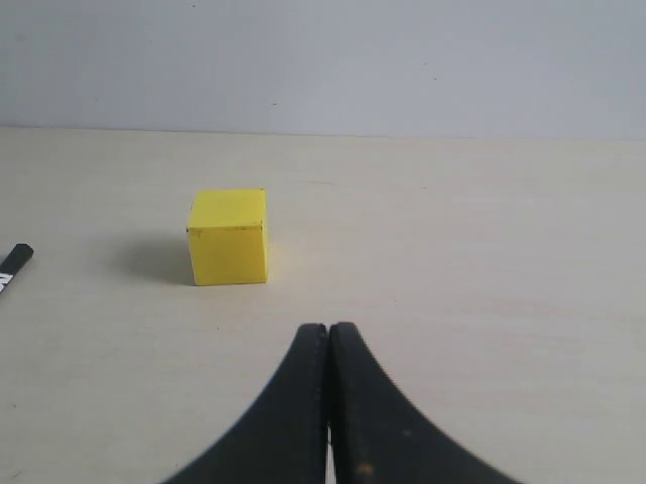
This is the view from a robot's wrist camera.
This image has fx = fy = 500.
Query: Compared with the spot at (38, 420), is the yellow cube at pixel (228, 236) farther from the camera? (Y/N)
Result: Y.
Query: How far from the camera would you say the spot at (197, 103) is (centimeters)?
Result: Estimated at 63.8 centimeters.
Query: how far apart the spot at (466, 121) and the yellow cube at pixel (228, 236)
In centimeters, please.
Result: Looks like 38.7 centimeters.
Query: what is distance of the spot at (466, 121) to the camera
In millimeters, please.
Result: I'd estimate 631 millimeters.
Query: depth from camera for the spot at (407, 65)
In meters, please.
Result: 0.604 meters or so.
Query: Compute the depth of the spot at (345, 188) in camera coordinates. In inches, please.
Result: The camera is 20.8 inches from the spot at (345, 188).
